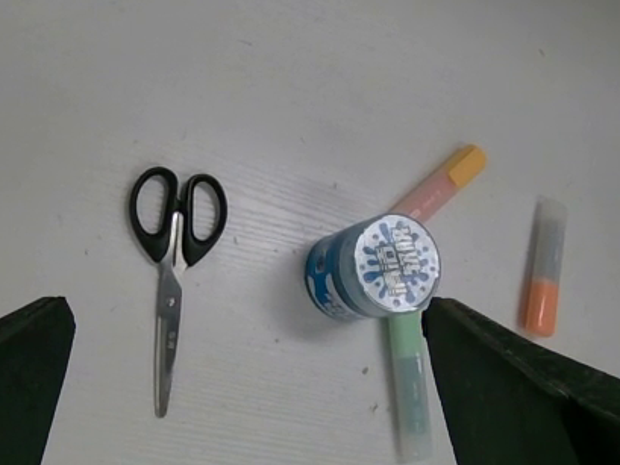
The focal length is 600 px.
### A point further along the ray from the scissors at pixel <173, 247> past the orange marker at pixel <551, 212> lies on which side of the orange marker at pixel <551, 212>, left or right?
right

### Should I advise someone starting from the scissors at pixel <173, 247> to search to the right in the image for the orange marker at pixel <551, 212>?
yes

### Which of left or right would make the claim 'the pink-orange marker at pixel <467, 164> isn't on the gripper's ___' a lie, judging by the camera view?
right

